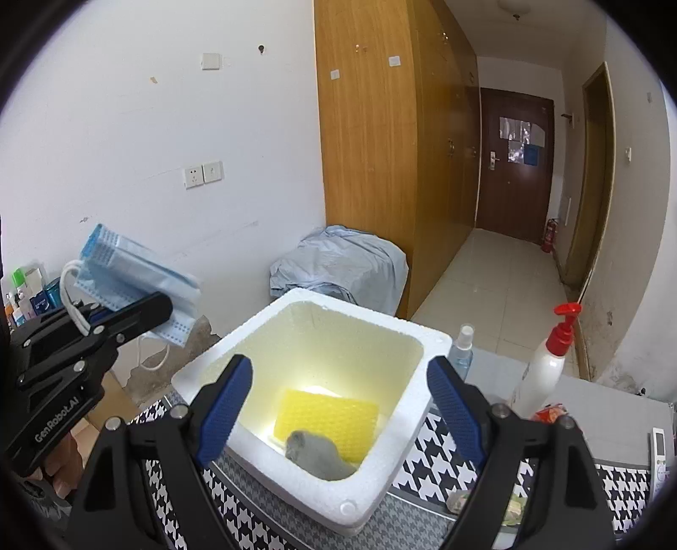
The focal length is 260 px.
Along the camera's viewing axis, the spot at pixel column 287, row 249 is 1.41 m out.
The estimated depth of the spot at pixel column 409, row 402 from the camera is 0.16 m.
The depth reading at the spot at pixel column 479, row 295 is 1.85 m.
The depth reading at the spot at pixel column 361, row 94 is 1.06 m.
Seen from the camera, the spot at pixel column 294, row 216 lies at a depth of 1.38 m.
